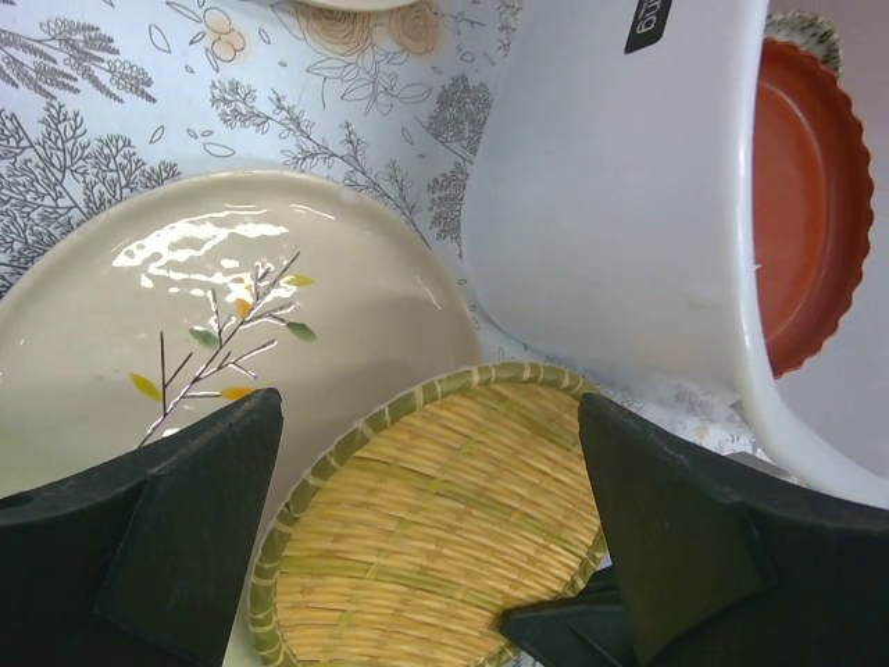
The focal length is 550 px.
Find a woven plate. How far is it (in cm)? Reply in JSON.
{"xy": [449, 514], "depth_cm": 23.1}
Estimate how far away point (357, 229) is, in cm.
22.6
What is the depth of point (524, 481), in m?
0.241
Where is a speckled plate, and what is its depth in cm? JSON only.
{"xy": [810, 31], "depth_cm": 28.3}
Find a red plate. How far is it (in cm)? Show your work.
Pixel: (813, 186)
Edge pixels: (813, 57), (813, 353)
Size in the image = 353 - 57 = 296 px
Actual size ≈ 16.2 cm
Distance = focal length * actual size / size in the image = 550 * 16.2 / 296 = 30.1 cm
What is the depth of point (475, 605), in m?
0.255
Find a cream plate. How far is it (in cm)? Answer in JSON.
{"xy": [275, 278], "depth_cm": 20.8}
